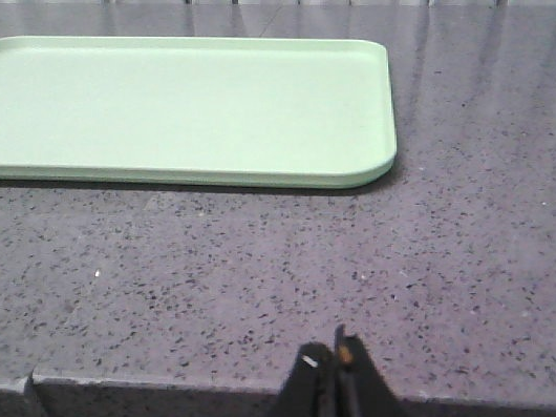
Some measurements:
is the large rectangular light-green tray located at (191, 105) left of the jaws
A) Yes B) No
A
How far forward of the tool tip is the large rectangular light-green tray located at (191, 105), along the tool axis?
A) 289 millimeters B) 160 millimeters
A
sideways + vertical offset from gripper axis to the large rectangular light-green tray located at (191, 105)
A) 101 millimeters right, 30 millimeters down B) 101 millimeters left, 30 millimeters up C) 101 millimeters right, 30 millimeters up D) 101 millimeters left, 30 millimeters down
B
